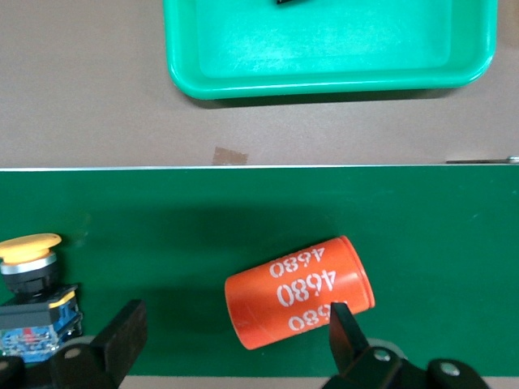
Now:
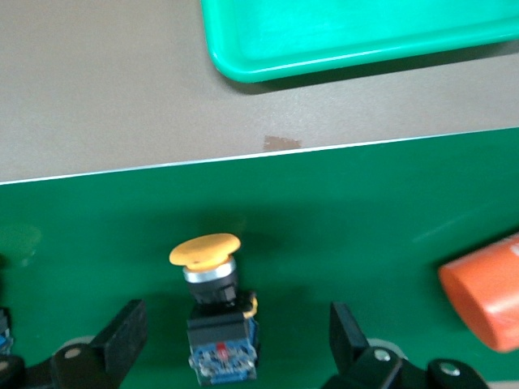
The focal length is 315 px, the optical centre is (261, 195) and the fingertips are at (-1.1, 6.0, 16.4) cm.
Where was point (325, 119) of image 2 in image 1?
[271, 137]
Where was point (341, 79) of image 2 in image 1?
[288, 104]
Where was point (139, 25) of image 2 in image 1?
[109, 33]
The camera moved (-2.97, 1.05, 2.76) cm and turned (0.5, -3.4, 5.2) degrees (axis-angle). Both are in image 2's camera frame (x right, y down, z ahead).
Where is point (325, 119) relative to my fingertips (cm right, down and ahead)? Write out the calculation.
Same point in image 1: (271, 137)
Lens distortion: small
Corrected for the turn = (271, 137) rotated by (-0.5, 3.4, -5.2) degrees = (285, 138)
Parallax in x = 285 - 325 = -40 px
Pixels from centre = 285 - 261 = 24 px
Depth = (focal length * move right - pixels from centre * move ahead) / parallax = (315 * (-2.97) - 24 * 2.76) / (-40) = (-935.55 - 66.24) / (-40) = -1001.79 / (-40) = 25.0 cm
Right of the camera = (x - centre x) * depth / focal length = (325 - 261) * 25.0 / 315 = 5.1 cm
Down from the camera = (y - centre y) * depth / focal length = (119 - 195) * 25.0 / 315 = -6.0 cm
From the fingertips = (right, down, depth) - fingertips = (5.1, -6.0, 25.0) - (-1.1, 6.0, 16.4) = (6.2, -12.0, 8.6) cm
Would closing now pinch that exact spot? no
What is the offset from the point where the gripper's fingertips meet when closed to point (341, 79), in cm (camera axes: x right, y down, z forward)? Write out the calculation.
Same point in image 1: (288, 104)
Lens distortion: small
Corrected for the turn = (288, 104) rotated by (-0.5, 3.4, -5.2) degrees = (299, 103)
Parallax in x = 299 - 341 = -42 px
Pixels from centre = 299 - 261 = 38 px
Depth = (focal length * move right - pixels from centre * move ahead) / parallax = (315 * (-2.97) - 38 * 2.76) / (-42) = (-935.55 - 104.88) / (-42) = -1040.43 / (-42) = 24.8 cm
Right of the camera = (x - centre x) * depth / focal length = (341 - 261) * 24.8 / 315 = 6.3 cm
Down from the camera = (y - centre y) * depth / focal length = (79 - 195) * 24.8 / 315 = -9.1 cm
From the fingertips = (right, down, depth) - fingertips = (6.3, -9.1, 24.8) - (-1.1, 6.0, 16.4) = (7.4, -15.1, 8.4) cm
Would closing now pinch that exact spot? no
